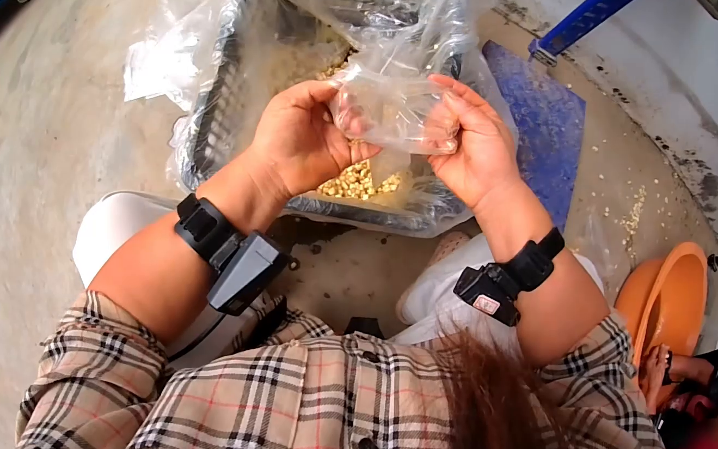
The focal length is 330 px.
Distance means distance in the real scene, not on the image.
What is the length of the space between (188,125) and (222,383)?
0.357 m

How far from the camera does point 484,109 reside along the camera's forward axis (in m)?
0.278

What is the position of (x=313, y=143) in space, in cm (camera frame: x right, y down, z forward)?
(-3.8, -7.0, 28.2)

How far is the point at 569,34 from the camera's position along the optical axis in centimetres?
56.2

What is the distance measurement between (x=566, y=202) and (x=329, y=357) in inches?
26.94

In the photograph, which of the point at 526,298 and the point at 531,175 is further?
the point at 531,175

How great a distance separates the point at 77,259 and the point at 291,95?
0.931 feet

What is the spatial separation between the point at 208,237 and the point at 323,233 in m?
0.472

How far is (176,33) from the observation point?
18.83 inches

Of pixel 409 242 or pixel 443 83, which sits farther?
pixel 409 242

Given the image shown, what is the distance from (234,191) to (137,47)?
2.434 ft

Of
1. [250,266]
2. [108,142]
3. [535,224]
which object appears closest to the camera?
[250,266]

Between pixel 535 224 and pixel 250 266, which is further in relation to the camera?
pixel 535 224

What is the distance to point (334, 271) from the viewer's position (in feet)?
2.273

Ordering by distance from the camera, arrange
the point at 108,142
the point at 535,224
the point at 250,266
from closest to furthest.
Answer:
the point at 250,266 < the point at 535,224 < the point at 108,142

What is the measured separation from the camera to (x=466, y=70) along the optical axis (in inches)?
17.13

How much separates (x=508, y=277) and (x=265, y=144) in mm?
239

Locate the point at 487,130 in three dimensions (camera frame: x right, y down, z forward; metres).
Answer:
(0.110, -0.079, 0.260)

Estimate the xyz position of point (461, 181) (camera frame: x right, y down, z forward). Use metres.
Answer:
(0.092, -0.039, 0.290)

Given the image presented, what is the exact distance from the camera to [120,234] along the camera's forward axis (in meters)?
0.248

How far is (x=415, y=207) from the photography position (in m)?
0.441

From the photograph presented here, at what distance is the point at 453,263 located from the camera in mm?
653

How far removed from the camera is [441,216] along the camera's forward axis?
0.428 m
